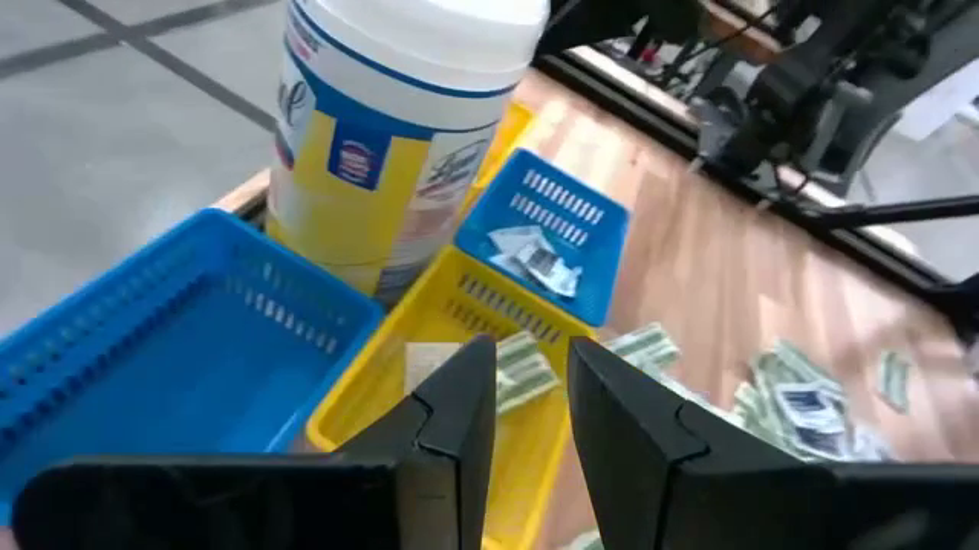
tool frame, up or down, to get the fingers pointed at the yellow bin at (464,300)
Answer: To aim directly at the yellow bin at (464,300), the end effector must shift, in its own frame, down.
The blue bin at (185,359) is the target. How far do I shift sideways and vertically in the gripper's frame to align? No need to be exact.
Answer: To line the gripper up with the blue bin at (185,359) in its own frame, it should move 17 centimetres to the left and 7 centimetres down.
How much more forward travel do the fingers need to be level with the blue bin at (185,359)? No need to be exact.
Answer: 14 centimetres more.
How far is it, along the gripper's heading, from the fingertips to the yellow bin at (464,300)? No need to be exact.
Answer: 21 centimetres or so.
